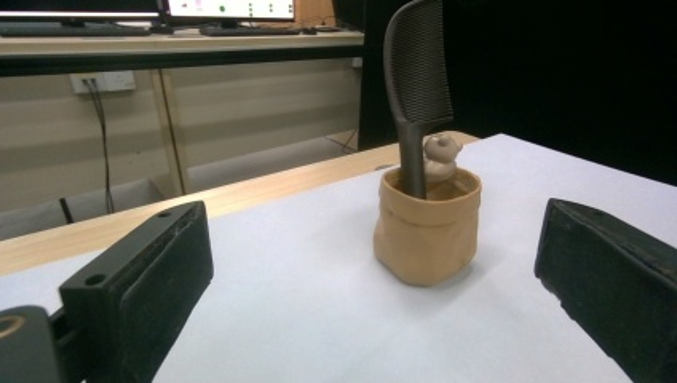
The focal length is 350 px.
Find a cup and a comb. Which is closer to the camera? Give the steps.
Cup: pixel (427, 232), depth ~ 24.1 cm
Comb: pixel (415, 78), depth ~ 27.1 cm
Comparison: 24.1 < 27.1
Answer: cup
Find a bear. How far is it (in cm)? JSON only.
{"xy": [438, 157], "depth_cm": 27.2}
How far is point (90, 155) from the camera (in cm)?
116.8
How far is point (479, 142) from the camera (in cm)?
56.1
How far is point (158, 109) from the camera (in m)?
1.243
